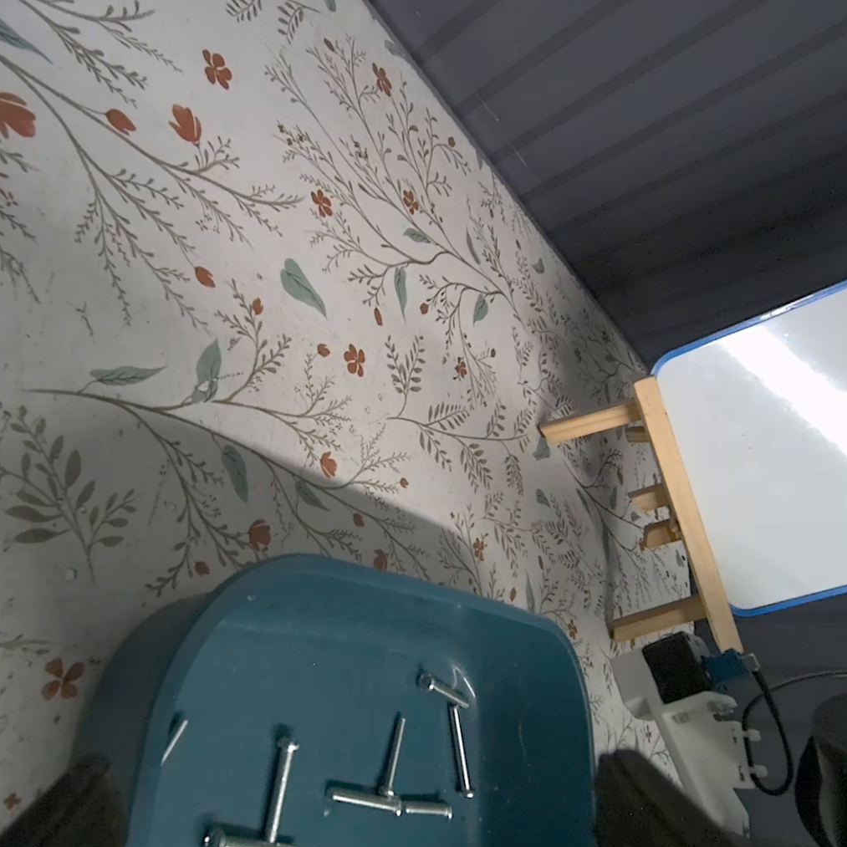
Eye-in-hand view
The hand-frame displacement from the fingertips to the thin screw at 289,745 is 2.4 cm left, 10.3 cm down and 8.6 cm forward.
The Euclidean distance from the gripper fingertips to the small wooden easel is 39.3 cm.
